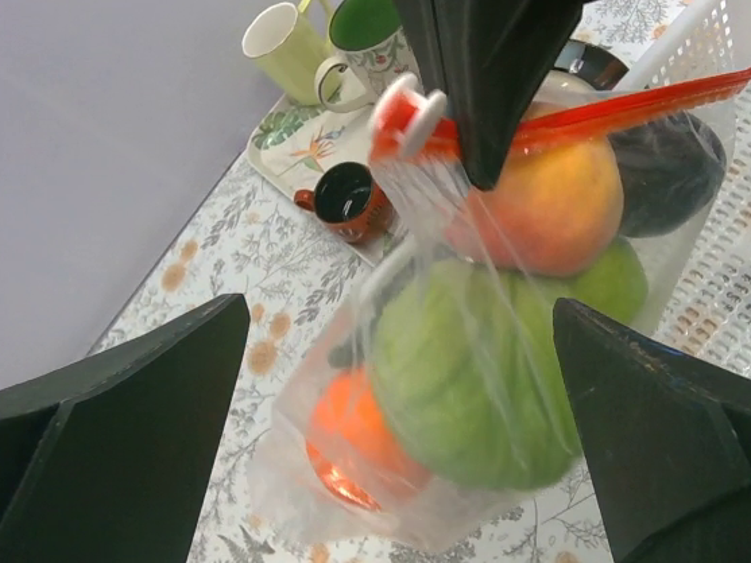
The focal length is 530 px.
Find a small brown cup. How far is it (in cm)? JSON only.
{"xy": [347, 200], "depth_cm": 58.9}
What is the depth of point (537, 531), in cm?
41.6
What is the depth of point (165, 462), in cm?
10.1
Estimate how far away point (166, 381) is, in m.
0.10
